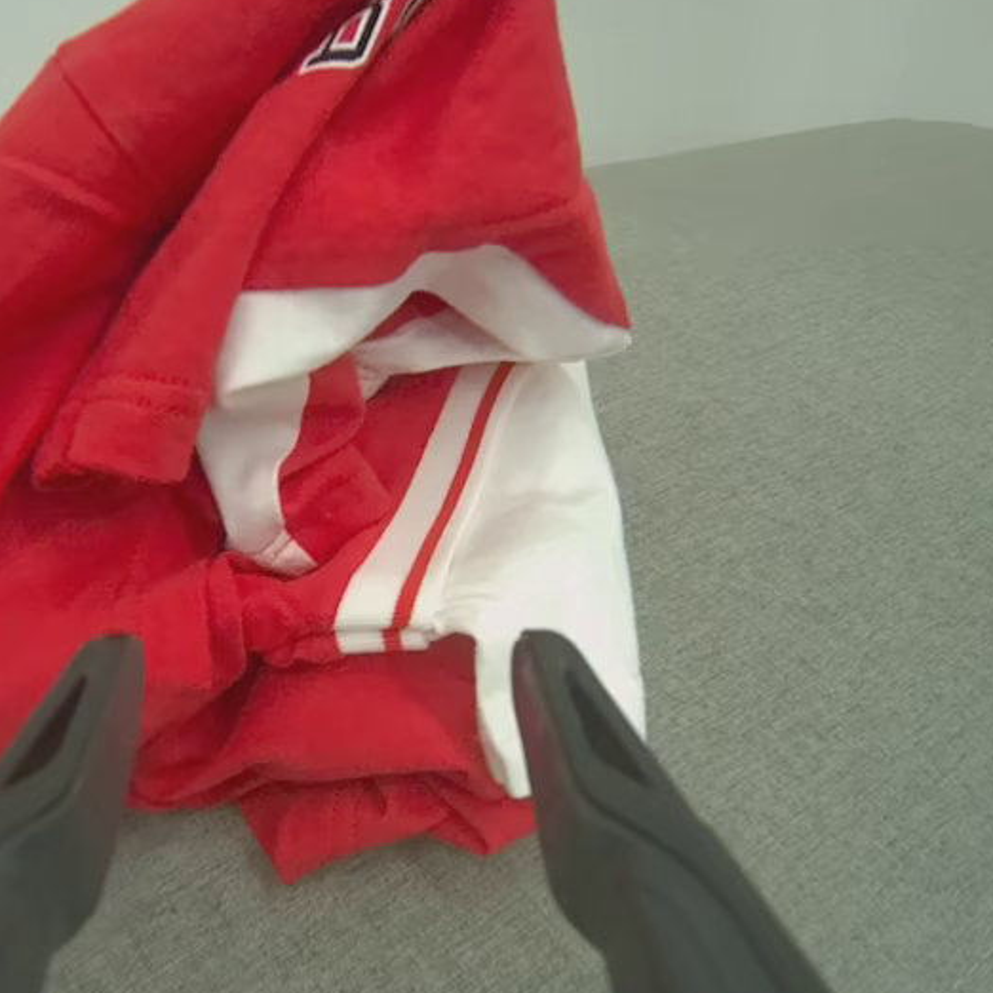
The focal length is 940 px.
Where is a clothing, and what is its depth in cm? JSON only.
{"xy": [181, 415], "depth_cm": 15.8}
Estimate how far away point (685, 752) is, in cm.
21.9
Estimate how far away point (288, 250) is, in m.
0.16
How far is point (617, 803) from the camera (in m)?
0.09
